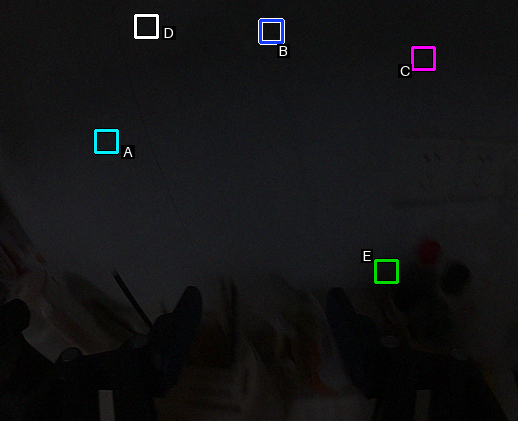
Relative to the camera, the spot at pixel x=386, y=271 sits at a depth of 14 in.
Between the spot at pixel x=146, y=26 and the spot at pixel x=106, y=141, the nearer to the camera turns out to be the spot at pixel x=146, y=26.
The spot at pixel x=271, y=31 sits 7 in from the camera.
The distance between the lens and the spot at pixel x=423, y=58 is 7 in.
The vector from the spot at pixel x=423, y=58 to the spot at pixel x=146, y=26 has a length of 11 in.
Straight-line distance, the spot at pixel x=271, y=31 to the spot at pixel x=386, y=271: 15 in.
